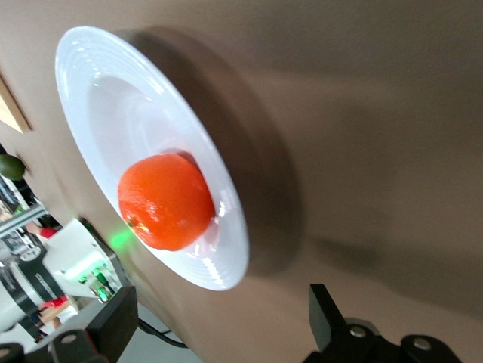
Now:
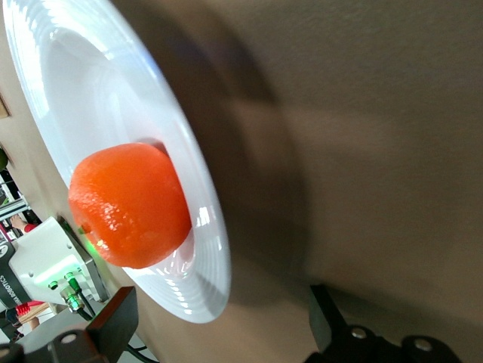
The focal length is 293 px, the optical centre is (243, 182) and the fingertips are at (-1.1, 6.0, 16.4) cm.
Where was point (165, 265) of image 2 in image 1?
[194, 247]
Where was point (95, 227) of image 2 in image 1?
[143, 220]
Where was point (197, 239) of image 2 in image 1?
[220, 224]
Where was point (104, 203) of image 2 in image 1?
[149, 202]
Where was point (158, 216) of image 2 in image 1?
[189, 209]
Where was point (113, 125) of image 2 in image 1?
[142, 139]
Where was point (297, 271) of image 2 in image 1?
[297, 233]
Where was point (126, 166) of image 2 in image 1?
[162, 173]
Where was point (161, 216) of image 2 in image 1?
[192, 209]
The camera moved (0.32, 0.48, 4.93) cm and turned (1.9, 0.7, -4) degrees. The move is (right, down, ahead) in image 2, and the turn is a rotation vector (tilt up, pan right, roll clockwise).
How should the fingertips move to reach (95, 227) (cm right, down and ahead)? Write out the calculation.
Same point in image 1: (143, 220)
Lens distortion: small
Corrected for the turn = (143, 220) rotated by (-1.9, -0.7, 4) degrees = (136, 223)
Parallax in x = 136 - 95 = 41 px
Pixels from centre = 136 - 243 = -107 px
Depth = (focal length * move right - pixels from centre * move ahead) / parallax = (293 * 0.32 - (-107) * 4.93) / 41 = (93.76 - (-527.51)) / 41 = 621.27 / 41 = 15.2 cm
Right of the camera = (x - centre x) * depth / focal length = (95 - 243) * 15.2 / 293 = -7.7 cm
Down from the camera = (y - centre y) * depth / focal length = (227 - 182) * 15.2 / 293 = 2.3 cm
Offset = (right, down, depth) - fingertips = (-7.7, 2.3, 15.2) - (-1.1, 6.0, 16.4) = (-6.6, -3.7, -1.2) cm
Between the fingers? no
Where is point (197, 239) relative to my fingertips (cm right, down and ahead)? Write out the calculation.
Same point in image 1: (220, 224)
Lens distortion: small
Corrected for the turn = (220, 224) rotated by (-1.9, -0.7, 4) degrees = (213, 232)
Parallax in x = 213 - 197 = 16 px
Pixels from centre = 213 - 243 = -30 px
Depth = (focal length * move right - pixels from centre * move ahead) / parallax = (293 * 0.32 - (-30) * 4.93) / 16 = (93.76 - (-147.9)) / 16 = 241.66 / 16 = 15.1 cm
Right of the camera = (x - centre x) * depth / focal length = (197 - 243) * 15.1 / 293 = -2.4 cm
Down from the camera = (y - centre y) * depth / focal length = (239 - 182) * 15.1 / 293 = 2.9 cm
Offset = (right, down, depth) - fingertips = (-2.4, 2.9, 15.1) - (-1.1, 6.0, 16.4) = (-1.3, -3.1, -1.3) cm
Between the fingers? no
